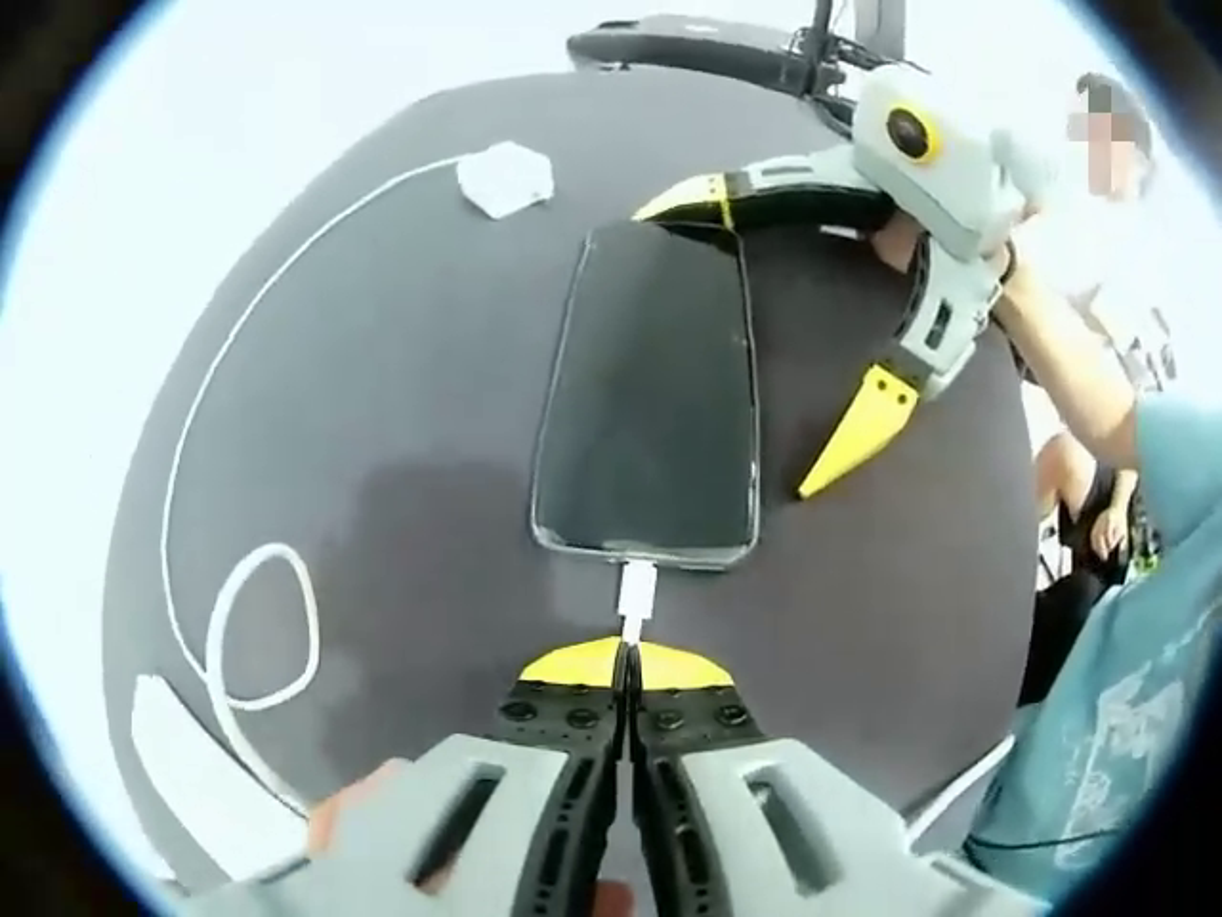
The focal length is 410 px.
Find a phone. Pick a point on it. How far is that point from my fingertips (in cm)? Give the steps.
Where the fingertips would meet: at (610, 615), depth ~ 12.4 cm
Phone: at (646, 463), depth ~ 13.6 cm
Forward = object depth - fingertip depth = 13.6 - 12.4 = 1.2 cm
Right of the fingertips ~ 1.2 cm
Down from the fingertips ~ -4.9 cm
Total distance = sqrt(forward**2 + right**2 + down**2) = sqrt(1.2**2 + 1.2**2 + (-4.9)**2) = 5.2 cm
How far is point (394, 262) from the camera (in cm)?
19.7
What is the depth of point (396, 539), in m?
0.136
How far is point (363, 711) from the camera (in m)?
0.110
